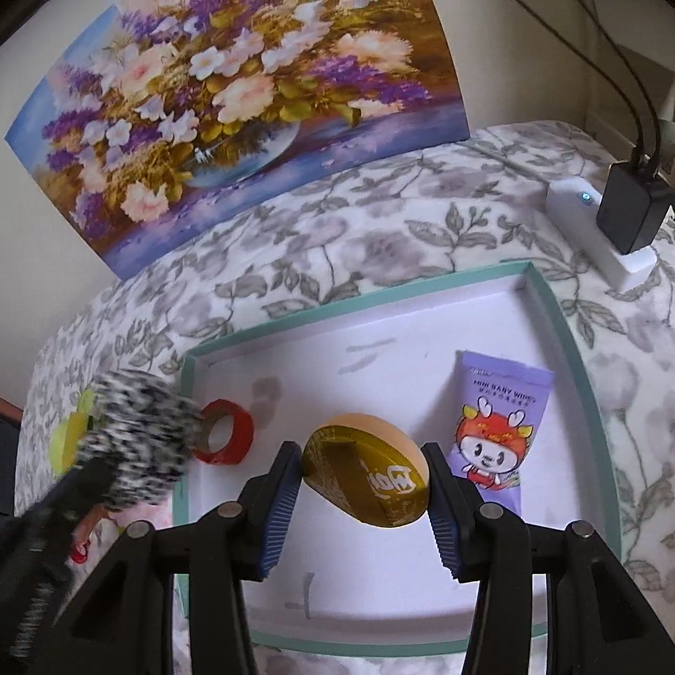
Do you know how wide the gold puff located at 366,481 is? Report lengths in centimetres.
That'd be about 4.5 centimetres.

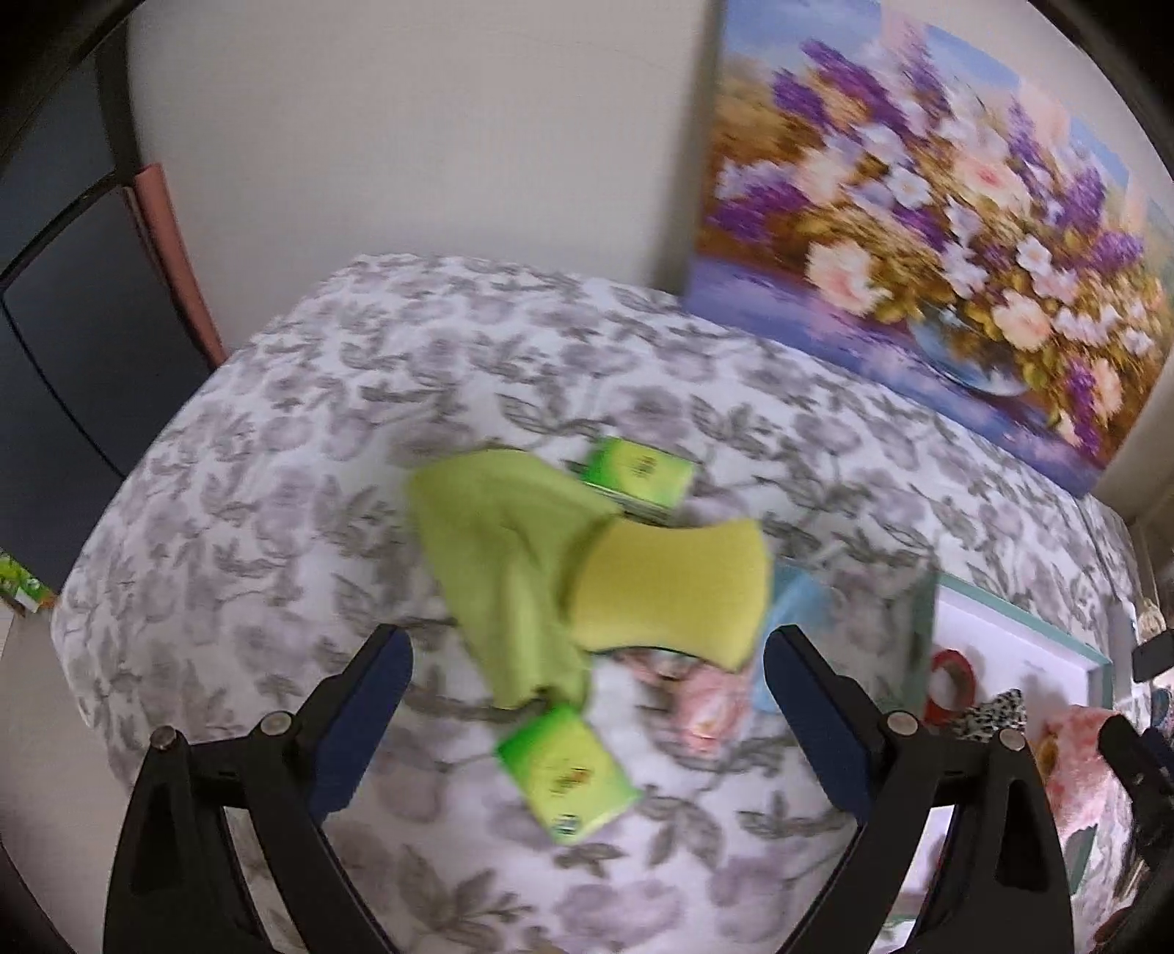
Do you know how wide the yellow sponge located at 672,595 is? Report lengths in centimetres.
That'd be about 6.2 centimetres.

